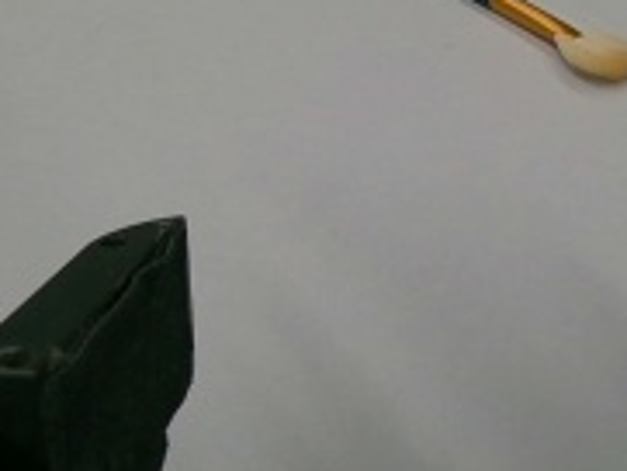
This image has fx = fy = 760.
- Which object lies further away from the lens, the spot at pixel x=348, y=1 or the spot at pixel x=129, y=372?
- The spot at pixel x=348, y=1
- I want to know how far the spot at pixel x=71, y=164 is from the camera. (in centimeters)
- ~22.5cm
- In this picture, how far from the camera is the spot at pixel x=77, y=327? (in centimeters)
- ~7.2cm
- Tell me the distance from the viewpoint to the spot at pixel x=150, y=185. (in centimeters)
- ~21.6cm
